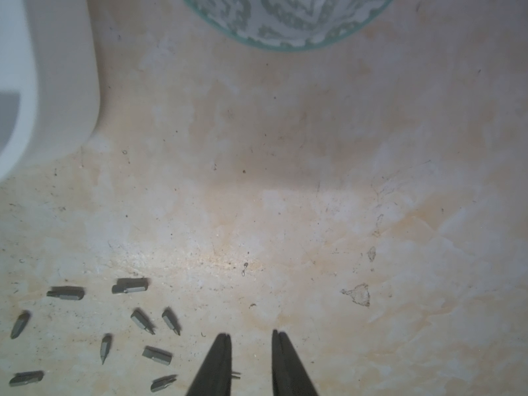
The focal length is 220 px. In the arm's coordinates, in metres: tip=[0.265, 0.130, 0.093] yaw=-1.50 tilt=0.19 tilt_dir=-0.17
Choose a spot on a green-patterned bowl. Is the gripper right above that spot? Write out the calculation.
Green-patterned bowl: at (284, 25)
Spot straight below the gripper: (255, 246)
Offset right in the picture ~ 0.013 m
Offset up in the picture ~ 0.130 m
Picture right, in the arm's axes = (cos(yaw), sin(yaw)) = (cos(-1.50), sin(-1.50)) = (0.071, -0.997)
Picture up, in the arm's axes = (-sin(yaw), cos(yaw)) = (0.997, 0.071)
Move = offset right * picture right + offset up * picture up = 0.013 * (0.071, -0.997) + 0.130 * (0.997, 0.071) = (0.131, -0.004) m
Goal = tip + move = (0.265, 0.130) + (0.131, -0.004) = (0.396, 0.126) m
Length of the move = sqrt(0.131**2 + (-0.004)**2) = 0.131 m
Lined up (within 0.02 m)? 0.131 >= 0.02, so no
